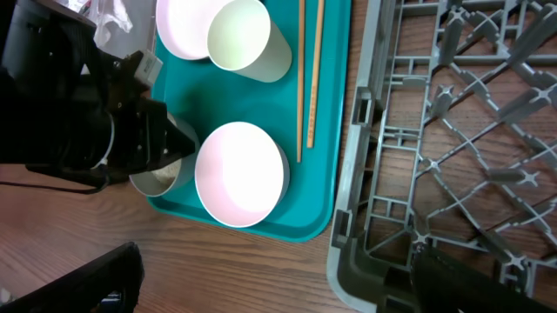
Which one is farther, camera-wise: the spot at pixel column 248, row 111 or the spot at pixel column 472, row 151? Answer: the spot at pixel column 248, row 111
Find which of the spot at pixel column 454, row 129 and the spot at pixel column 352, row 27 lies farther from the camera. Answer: the spot at pixel column 352, row 27
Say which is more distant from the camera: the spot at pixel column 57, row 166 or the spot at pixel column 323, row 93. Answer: the spot at pixel column 323, row 93
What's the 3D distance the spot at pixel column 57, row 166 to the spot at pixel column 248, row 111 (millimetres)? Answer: approximately 215 mm
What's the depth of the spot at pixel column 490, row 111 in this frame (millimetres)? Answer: approximately 257 mm
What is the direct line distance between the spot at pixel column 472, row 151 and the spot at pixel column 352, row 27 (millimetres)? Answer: approximately 180 mm
